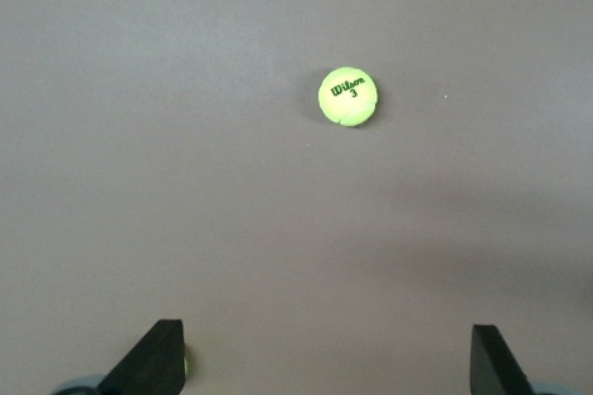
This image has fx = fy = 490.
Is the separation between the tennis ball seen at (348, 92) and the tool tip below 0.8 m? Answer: Yes.
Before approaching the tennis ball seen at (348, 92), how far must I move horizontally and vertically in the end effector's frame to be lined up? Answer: Left: 0.003 m / up: 0.113 m.
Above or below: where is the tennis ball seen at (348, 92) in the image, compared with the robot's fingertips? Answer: Above.
